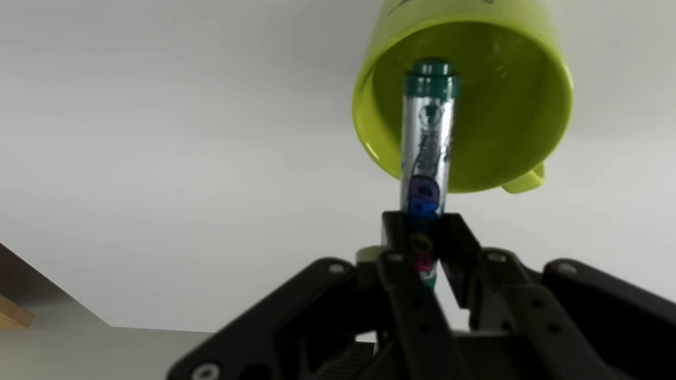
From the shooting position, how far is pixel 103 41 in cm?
29.1

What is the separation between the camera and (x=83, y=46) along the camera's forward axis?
0.30 m

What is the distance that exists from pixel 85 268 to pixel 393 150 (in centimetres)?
52.8

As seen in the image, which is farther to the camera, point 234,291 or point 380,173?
point 234,291

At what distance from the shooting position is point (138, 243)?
0.49 meters

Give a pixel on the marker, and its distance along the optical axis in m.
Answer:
(429,139), 0.147 m

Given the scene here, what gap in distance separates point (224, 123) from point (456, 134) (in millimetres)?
183

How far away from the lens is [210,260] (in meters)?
0.49

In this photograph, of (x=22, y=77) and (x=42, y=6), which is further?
(x=22, y=77)

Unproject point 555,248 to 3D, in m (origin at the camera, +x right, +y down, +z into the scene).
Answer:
(0.190, 0.051, 0.358)

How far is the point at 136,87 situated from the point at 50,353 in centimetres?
95.7

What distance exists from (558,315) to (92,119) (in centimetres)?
37.1

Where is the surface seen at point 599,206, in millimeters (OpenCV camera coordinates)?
(201, 13, 314)

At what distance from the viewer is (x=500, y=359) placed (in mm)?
87

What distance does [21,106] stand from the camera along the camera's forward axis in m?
0.35

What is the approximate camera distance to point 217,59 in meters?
0.28

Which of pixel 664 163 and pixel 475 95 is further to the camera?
pixel 664 163

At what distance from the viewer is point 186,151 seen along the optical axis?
1.169ft
